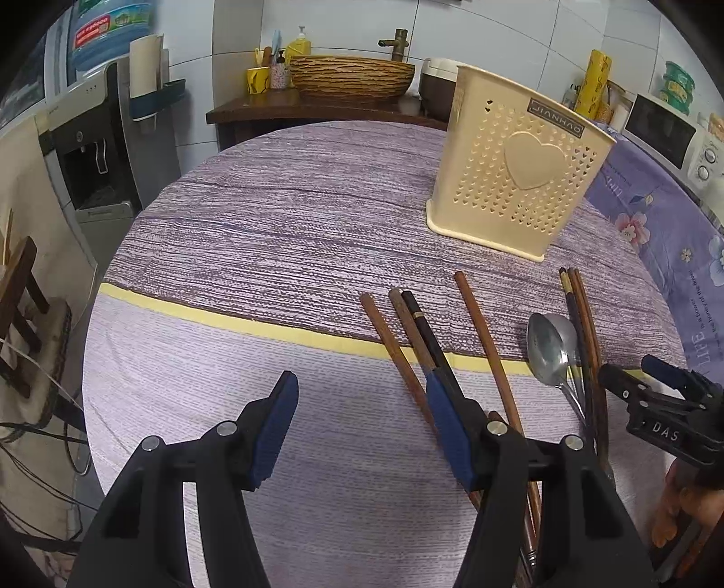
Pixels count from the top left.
> How far into the scene is the table at pixel (x=190, y=253), counting from the camera (centimetres)? Round it.
approximately 20 centimeters
> Ranking pixel (x=350, y=448) and pixel (x=483, y=147) by distance from the camera, which comes out farther?
pixel (x=483, y=147)
> Tell which is farther away: pixel (x=549, y=249) or the brown chopsticks at pixel (x=396, y=350).
pixel (x=549, y=249)
> What's the camera's distance to the black chopstick at pixel (x=426, y=330) (centimetres)? Round it.
approximately 17 centimeters
> Roughly how far is the brown chopsticks at pixel (x=396, y=350) from pixel (x=448, y=230) in the actual scene (centimetres)? Round it.
approximately 14 centimeters
> Taking 100 centimeters as the threshold, is pixel (x=358, y=134) beyond it from the camera?
no
> Need depth of pixel (x=369, y=314) from the camera. I need it in centimetres. Round it.
approximately 18 centimeters
> What's the camera depth reading for pixel (x=448, y=230) (centimetres)? Round it.
approximately 24 centimeters
